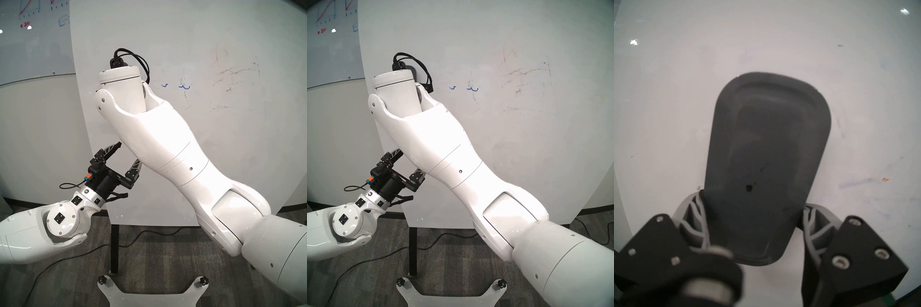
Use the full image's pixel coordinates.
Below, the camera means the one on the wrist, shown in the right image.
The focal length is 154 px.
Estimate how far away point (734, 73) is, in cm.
9.2
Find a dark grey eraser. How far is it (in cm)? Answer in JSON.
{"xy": [768, 162], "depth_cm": 8.6}
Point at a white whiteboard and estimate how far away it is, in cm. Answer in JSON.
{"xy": [864, 83], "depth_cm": 7.9}
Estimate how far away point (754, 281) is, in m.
0.147
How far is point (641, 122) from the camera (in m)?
0.116
